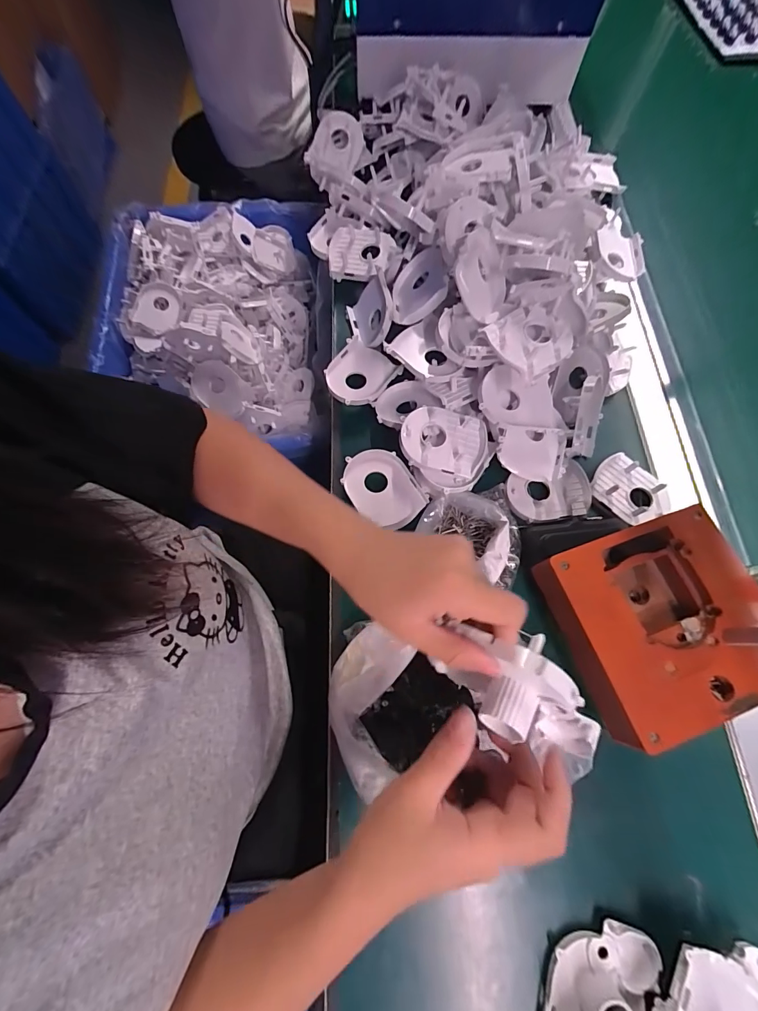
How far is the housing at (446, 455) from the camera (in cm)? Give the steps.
Opposite edges: (402, 450), (492, 450)
True size ≈ 9.1 cm
Apparent size = 492 - 402 = 90 px
Focal length ≈ 390 px
Distance = focal length * true size / apparent size = 390 * 9.1 / 90 = 39.4 cm
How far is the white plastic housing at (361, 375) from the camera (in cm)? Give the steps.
Opposite edges: (378, 350), (337, 399)
True size ≈ 7.3 cm
Apparent size = sqrt((378 - 337)^2 + (399 - 350)^2) = 64 px
Distance = focal length * true size / apparent size = 390 * 7.3 / 64 = 44.5 cm
